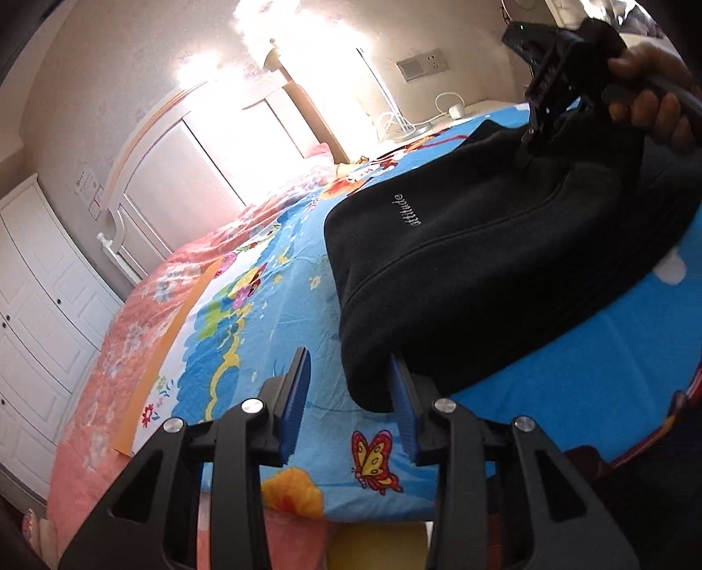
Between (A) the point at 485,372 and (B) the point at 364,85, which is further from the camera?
(B) the point at 364,85

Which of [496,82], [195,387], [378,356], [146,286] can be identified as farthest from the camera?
[146,286]

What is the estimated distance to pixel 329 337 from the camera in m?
0.228

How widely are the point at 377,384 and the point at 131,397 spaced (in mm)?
632

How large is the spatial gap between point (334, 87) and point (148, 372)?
958mm

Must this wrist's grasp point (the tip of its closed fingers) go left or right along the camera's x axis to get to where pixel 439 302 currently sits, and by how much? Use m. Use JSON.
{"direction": "right", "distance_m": 0.039}

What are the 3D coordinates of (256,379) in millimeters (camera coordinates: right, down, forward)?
(-92, 90, 247)

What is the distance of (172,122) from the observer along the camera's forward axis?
76.6cm

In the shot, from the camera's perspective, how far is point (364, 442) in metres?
0.143

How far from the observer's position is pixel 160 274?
2.905 ft

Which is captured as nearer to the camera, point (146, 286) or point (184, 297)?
point (184, 297)

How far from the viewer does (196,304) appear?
1.685 ft

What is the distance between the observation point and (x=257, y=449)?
0.062 metres

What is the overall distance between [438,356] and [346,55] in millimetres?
968

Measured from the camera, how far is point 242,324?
0.352 m

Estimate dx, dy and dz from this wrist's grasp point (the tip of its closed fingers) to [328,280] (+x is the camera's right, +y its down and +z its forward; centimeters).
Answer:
(-2.3, -4.4, 16.6)

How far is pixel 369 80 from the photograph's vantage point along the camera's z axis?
728 mm

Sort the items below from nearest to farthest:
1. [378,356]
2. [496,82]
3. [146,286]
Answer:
[378,356]
[496,82]
[146,286]

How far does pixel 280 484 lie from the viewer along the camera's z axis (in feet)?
0.468

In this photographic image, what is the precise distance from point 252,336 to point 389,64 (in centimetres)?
94.3

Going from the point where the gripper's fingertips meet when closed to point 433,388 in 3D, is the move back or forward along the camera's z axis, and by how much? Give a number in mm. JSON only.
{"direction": "back", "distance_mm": 48}

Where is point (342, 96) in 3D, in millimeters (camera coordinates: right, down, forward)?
(-23, -647, 746)

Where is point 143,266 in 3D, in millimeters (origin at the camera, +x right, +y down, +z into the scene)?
(-1217, -132, 1259)

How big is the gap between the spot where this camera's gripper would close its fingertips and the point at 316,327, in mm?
120

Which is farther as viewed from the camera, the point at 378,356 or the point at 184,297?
the point at 184,297

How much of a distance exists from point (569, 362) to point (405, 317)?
0.321 ft

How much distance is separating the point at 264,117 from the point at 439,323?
981 mm
